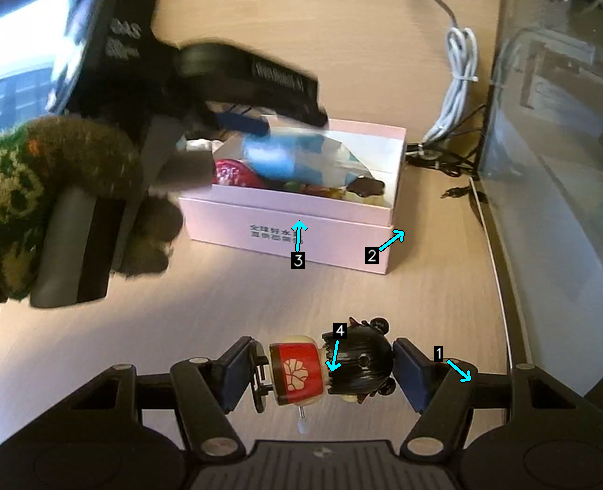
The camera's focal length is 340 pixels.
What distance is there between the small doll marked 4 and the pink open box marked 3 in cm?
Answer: 19.2
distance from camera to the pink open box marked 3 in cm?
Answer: 30.6
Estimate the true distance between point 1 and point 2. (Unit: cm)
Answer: 29.1
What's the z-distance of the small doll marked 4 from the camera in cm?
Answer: 12.6
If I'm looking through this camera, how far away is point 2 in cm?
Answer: 36.2
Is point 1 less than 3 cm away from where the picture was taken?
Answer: no
